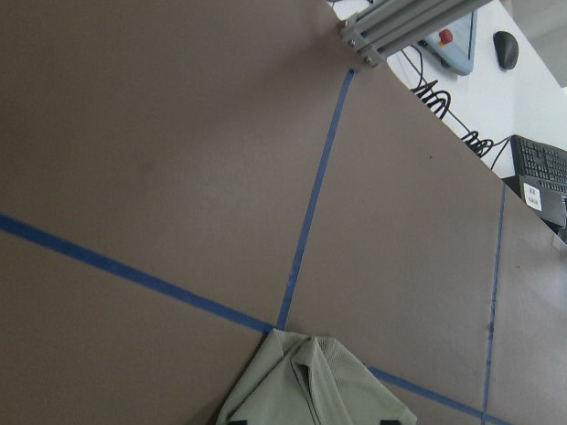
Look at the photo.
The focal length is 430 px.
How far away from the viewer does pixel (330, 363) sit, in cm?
Close to 43.6 cm.
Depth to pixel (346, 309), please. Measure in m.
0.464 m from the camera.
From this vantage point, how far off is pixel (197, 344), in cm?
Depth: 35.2 cm.
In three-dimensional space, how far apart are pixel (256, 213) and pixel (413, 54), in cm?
About 58.6 cm, straight-line.
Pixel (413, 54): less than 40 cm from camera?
No.
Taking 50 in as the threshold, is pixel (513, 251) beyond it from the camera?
No.
